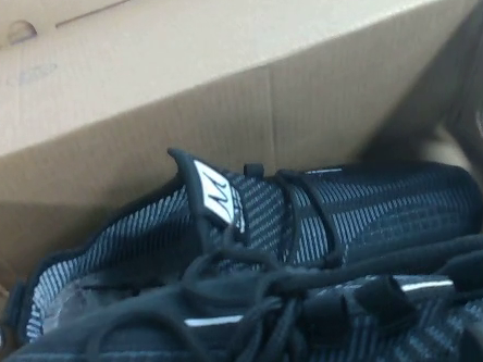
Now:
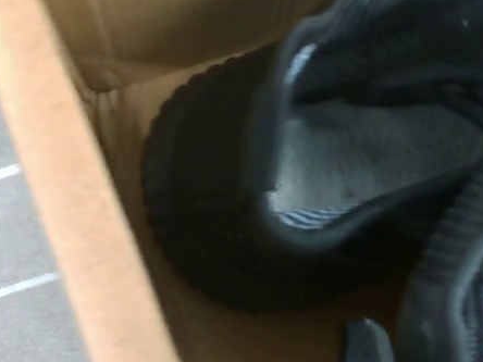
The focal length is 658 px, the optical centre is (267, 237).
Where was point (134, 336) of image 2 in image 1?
out of view
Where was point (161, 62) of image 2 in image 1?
hidden
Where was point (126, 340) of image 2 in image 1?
out of view
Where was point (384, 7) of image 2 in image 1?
[124, 238]
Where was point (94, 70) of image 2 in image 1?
[5, 283]
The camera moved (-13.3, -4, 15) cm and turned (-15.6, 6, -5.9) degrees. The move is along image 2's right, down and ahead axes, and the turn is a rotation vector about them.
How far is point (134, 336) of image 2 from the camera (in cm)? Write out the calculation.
Same point in image 1: out of view, so can't triangulate
Estimated depth ≈ 9.9 cm
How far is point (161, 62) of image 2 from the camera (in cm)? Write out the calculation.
Same point in image 1: hidden, so can't triangulate
Estimated depth ≈ 21.9 cm
